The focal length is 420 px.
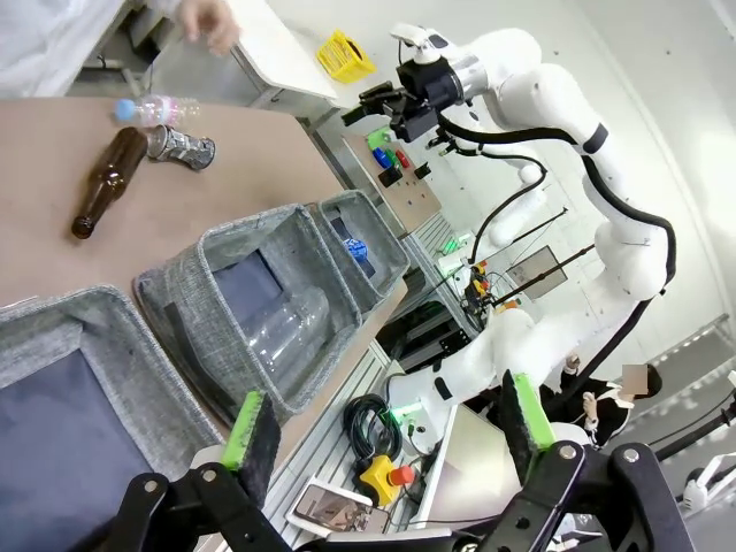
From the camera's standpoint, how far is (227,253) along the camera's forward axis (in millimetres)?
520

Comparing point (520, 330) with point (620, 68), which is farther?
point (620, 68)

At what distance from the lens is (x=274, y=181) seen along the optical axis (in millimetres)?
838

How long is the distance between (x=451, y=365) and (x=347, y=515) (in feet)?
1.467

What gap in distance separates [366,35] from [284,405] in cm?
336.1

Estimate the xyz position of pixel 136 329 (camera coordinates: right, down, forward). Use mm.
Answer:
(-214, 43, 343)

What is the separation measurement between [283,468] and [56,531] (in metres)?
0.453

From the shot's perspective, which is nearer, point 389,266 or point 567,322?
point 567,322

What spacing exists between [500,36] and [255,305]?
568 millimetres

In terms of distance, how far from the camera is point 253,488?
10.4 centimetres

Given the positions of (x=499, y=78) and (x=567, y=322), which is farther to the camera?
(x=567, y=322)

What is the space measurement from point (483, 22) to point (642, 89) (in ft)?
4.478

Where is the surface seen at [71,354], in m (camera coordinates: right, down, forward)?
(-0.287, 0.070, 0.328)

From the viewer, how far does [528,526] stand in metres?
0.075

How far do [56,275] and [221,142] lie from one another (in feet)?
1.539

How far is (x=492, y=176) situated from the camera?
10.562ft

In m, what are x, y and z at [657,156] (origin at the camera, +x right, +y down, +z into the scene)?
(2.379, -1.035, 2.757)

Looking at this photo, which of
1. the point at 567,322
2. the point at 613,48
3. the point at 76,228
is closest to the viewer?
the point at 76,228

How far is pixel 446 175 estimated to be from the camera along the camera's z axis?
329.6 centimetres

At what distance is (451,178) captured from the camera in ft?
10.810

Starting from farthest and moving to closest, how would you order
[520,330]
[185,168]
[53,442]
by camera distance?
[520,330]
[185,168]
[53,442]

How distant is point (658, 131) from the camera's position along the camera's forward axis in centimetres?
266.1

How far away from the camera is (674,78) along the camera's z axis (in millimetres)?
1935
